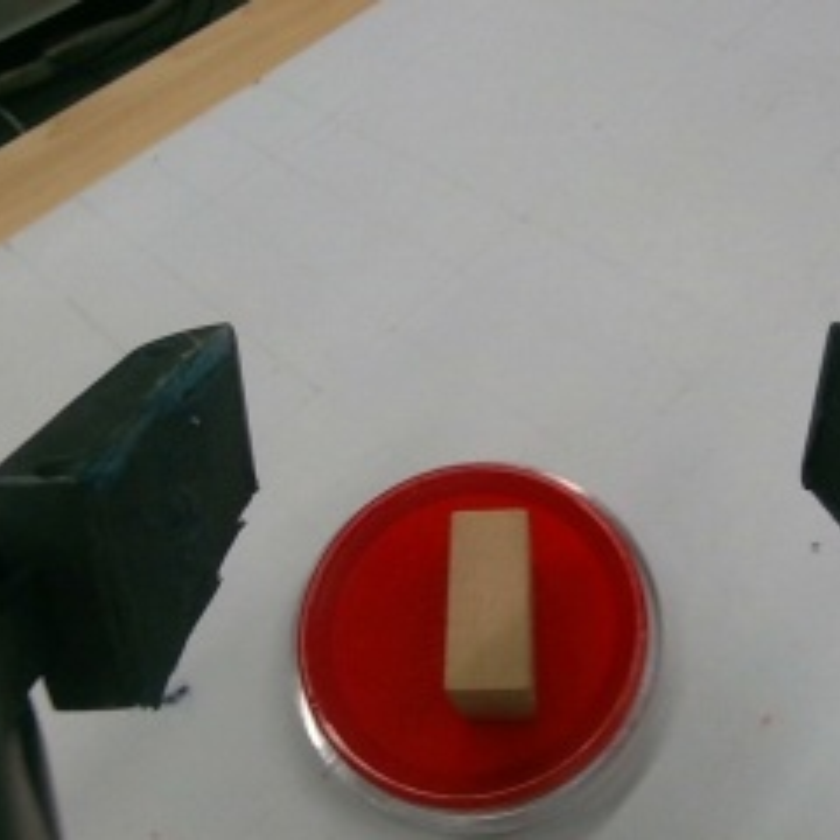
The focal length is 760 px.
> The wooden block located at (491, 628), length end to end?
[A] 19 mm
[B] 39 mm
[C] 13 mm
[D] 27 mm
[B] 39 mm
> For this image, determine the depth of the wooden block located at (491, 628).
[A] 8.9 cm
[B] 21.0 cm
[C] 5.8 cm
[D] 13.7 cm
[D] 13.7 cm
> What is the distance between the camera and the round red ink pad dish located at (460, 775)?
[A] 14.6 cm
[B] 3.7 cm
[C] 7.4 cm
[A] 14.6 cm
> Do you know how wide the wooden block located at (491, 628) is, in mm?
15 mm
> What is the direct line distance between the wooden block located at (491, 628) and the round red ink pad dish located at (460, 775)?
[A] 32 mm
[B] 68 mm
[A] 32 mm
